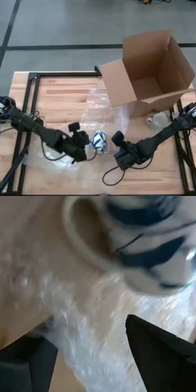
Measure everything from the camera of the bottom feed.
Alignment to the mug @ (141, 245), two components please: lateral and vertical. Right by 1.3 inches, up by 1.8 inches.
How much further along its pointing direction must the tool tip go to reach the level of the mug @ (141, 245)? 1.2 inches.
